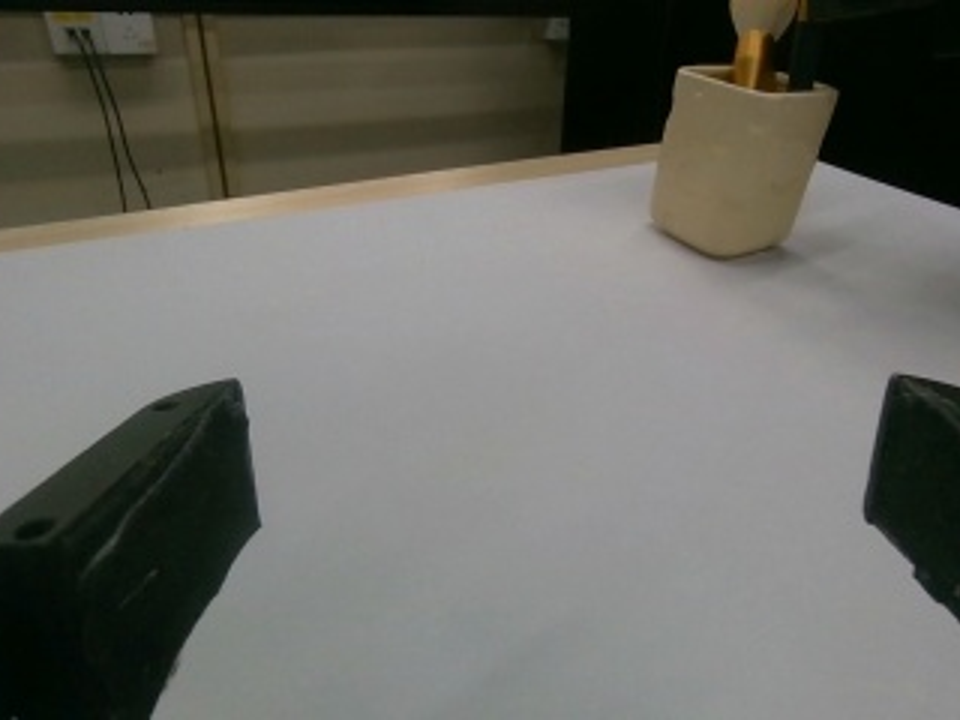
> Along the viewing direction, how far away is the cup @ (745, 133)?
39.2 cm
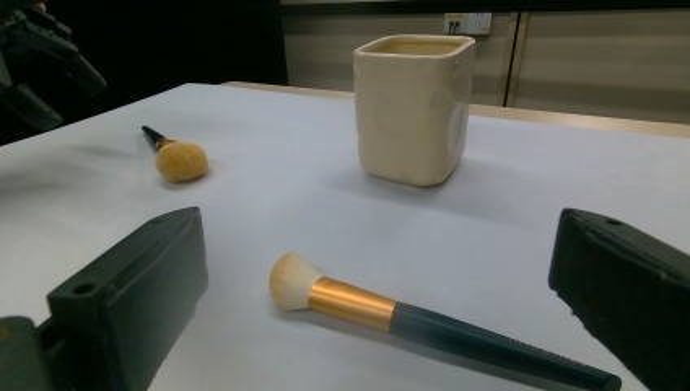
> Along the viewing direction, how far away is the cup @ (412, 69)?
24.8 cm
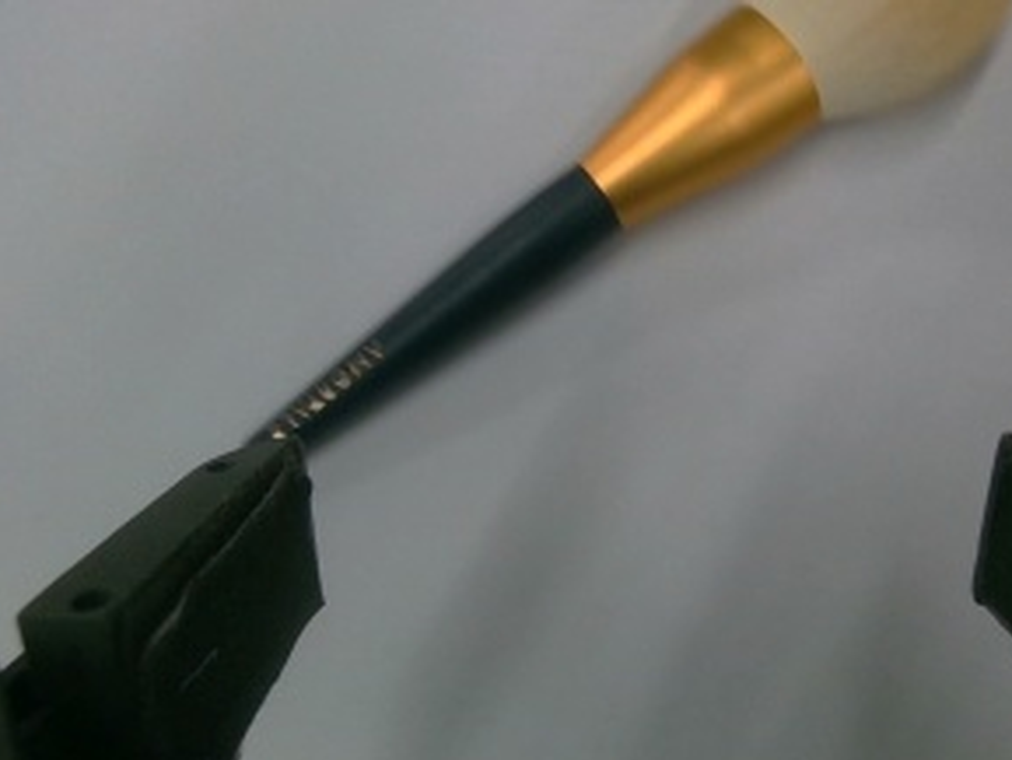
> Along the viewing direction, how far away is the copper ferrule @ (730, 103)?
15.0 cm
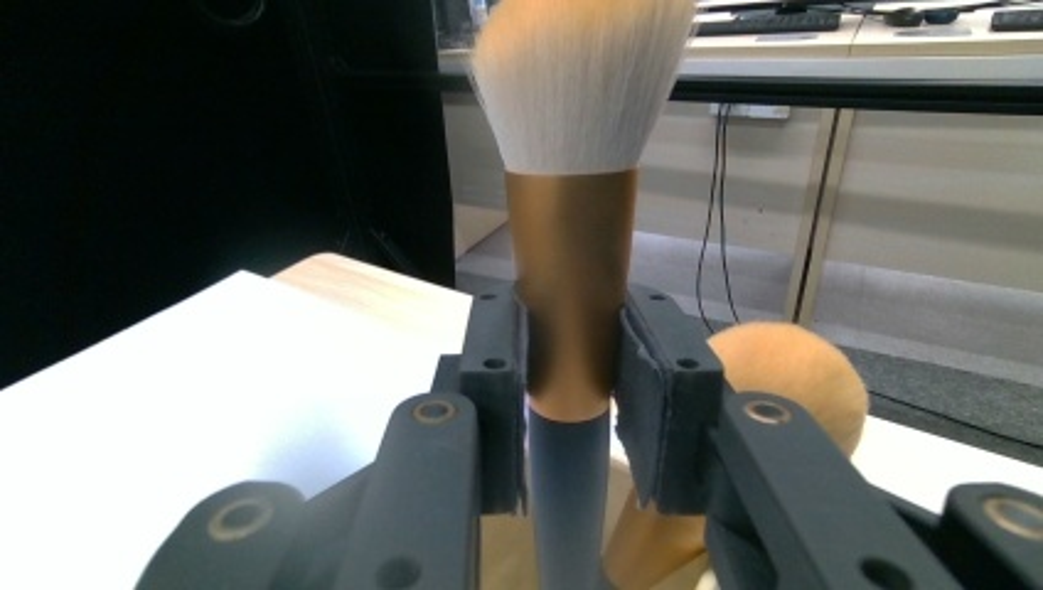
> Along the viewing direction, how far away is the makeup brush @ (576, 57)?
6.8 cm
